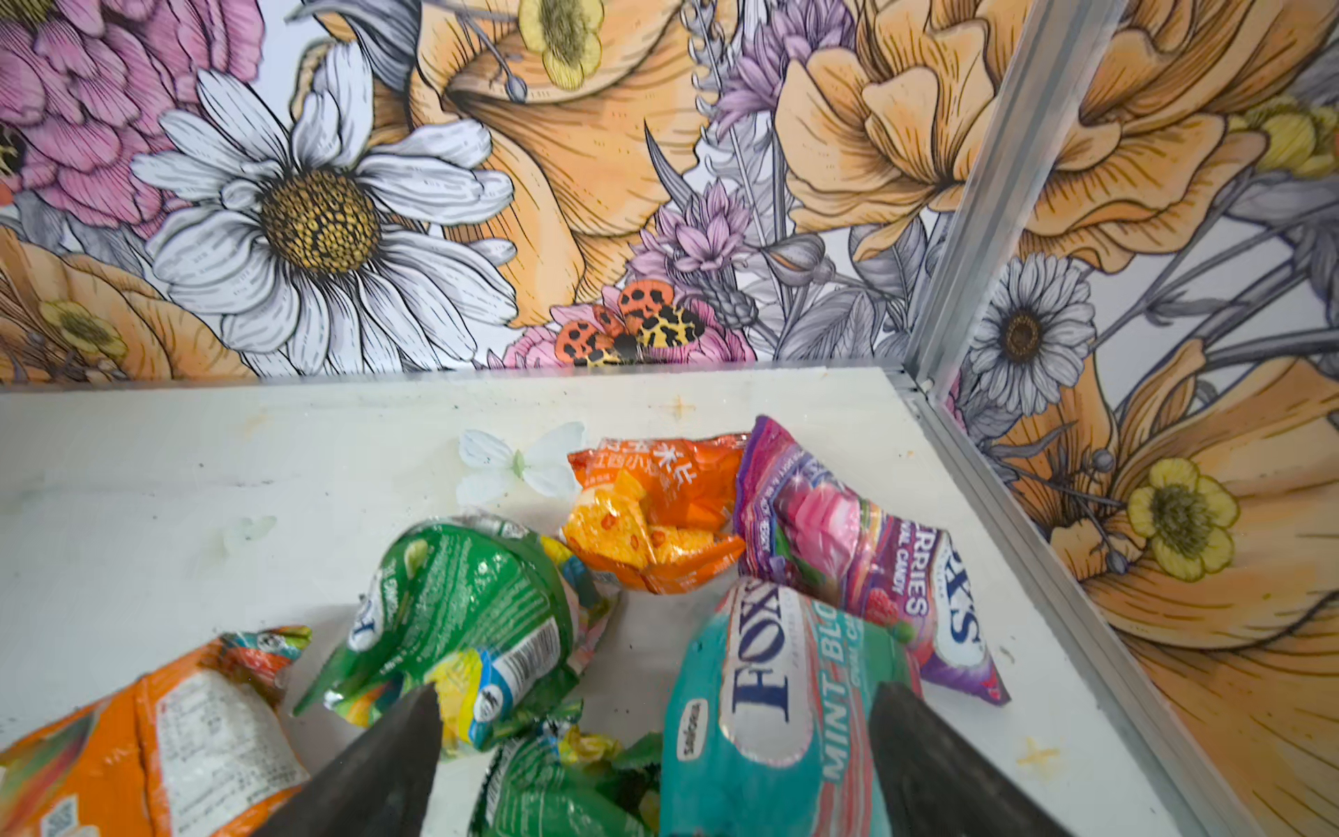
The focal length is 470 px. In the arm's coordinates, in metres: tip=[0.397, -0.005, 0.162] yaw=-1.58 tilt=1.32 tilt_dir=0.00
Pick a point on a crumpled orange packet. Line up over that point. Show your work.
Crumpled orange packet: pixel (653, 515)
Where the gripper would land: (657, 814)
Error right in the picture ≈ -0.002 m
Error up in the picture ≈ 0.125 m
Picture right, in the arm's axes = (cos(yaw), sin(yaw)) = (cos(-1.58), sin(-1.58)) = (-0.009, -1.000)
Picture up, in the arm's axes = (-sin(yaw), cos(yaw)) = (1.000, -0.009)
Move = error right × picture right + error up × picture up = -0.002 × (-0.009, -1.000) + 0.125 × (1.000, -0.009) = (0.125, 0.001) m
Target = tip + move = (0.397, -0.005) + (0.125, 0.001) = (0.522, -0.004) m
Length of the move = √(0.125² + 0.001²) = 0.125 m
Lined up before the move (within 0.02 m)? 0.125 ≥ 0.02, so no
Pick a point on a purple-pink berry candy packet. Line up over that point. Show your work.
Purple-pink berry candy packet: pixel (855, 559)
Where the gripper would land: (657, 814)
Error right in the picture ≈ 0.094 m
Error up in the picture ≈ 0.095 m
Picture right, in the arm's axes = (cos(yaw), sin(yaw)) = (cos(-1.58), sin(-1.58)) = (-0.009, -1.000)
Picture up, in the arm's axes = (-sin(yaw), cos(yaw)) = (1.000, -0.009)
Move = error right × picture right + error up × picture up = 0.094 × (-0.009, -1.000) + 0.095 × (1.000, -0.009) = (0.094, -0.095) m
Target = tip + move = (0.397, -0.005) + (0.094, -0.095) = (0.491, -0.100) m
Length of the move = √(0.094² + (-0.095)²) = 0.134 m
Lined up before the move (within 0.02 m)? 0.134 ≥ 0.02, so no
